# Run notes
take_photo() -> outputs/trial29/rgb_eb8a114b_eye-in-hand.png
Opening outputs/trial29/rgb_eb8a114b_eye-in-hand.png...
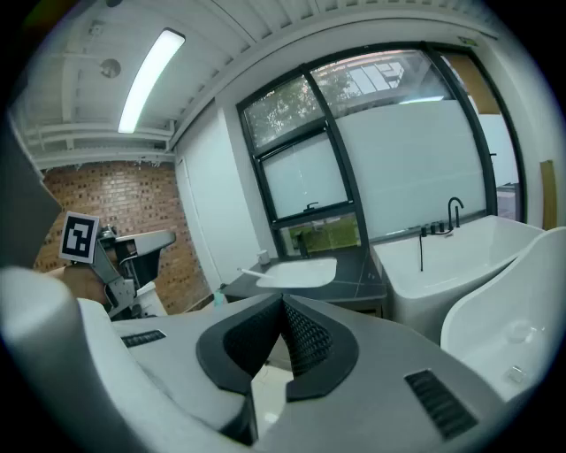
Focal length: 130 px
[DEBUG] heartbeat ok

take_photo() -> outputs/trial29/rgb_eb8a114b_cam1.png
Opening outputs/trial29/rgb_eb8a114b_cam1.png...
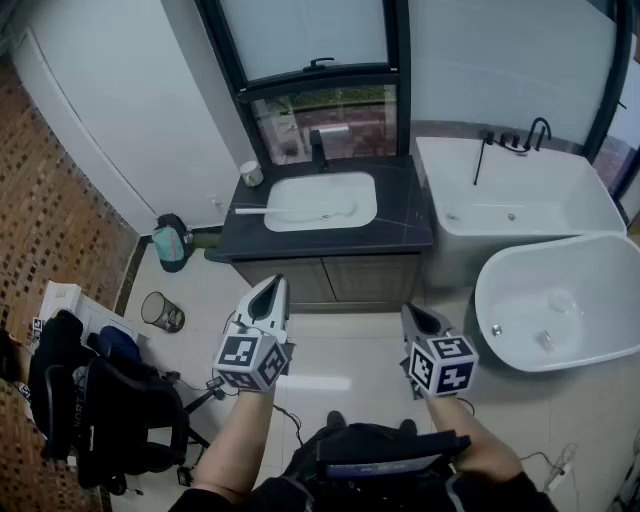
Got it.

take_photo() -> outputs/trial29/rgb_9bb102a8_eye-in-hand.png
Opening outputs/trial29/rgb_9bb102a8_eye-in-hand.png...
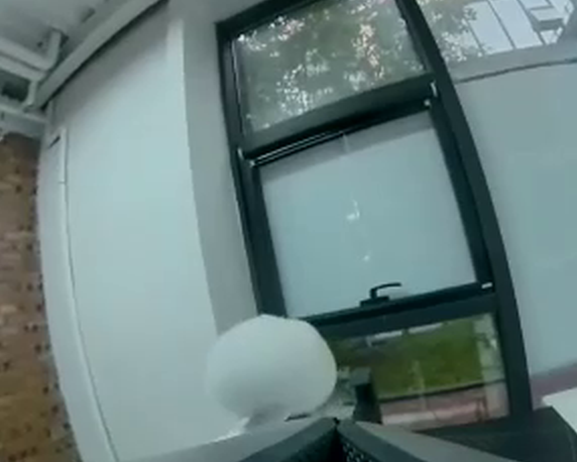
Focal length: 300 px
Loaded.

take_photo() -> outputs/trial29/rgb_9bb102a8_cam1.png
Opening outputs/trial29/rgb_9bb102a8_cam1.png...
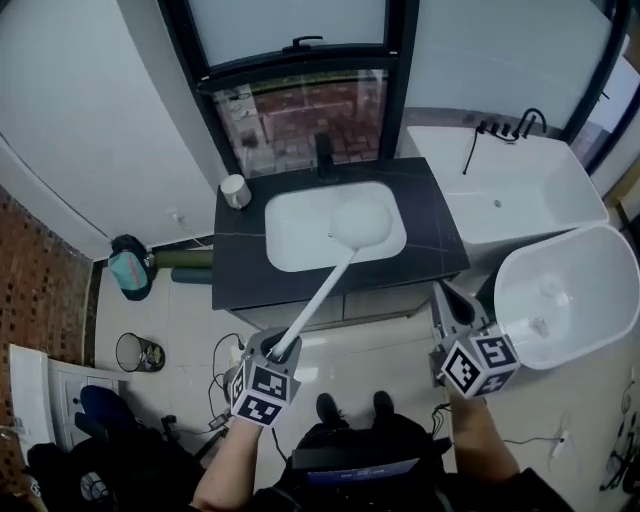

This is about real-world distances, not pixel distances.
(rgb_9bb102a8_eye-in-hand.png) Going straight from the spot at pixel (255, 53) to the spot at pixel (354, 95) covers 0.8 metres.
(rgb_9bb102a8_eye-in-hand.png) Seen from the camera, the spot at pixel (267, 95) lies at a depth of 1.8 metres.
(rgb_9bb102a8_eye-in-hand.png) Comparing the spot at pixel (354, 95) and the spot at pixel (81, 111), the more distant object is the spot at pixel (81, 111).
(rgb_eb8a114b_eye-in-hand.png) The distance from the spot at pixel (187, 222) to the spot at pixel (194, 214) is 0.4 metres.
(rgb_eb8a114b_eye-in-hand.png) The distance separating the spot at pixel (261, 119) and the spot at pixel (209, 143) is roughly 0.9 metres.
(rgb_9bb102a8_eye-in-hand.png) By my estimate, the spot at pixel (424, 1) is 1.5 metres from the camera.
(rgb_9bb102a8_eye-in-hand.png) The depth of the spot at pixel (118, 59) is 1.9 metres.
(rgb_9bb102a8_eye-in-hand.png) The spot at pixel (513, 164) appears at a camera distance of 1.2 metres.
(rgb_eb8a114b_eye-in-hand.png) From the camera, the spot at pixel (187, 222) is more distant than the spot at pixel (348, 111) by 1.2 metres.
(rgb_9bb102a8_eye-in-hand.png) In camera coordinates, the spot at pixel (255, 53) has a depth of 1.8 metres.
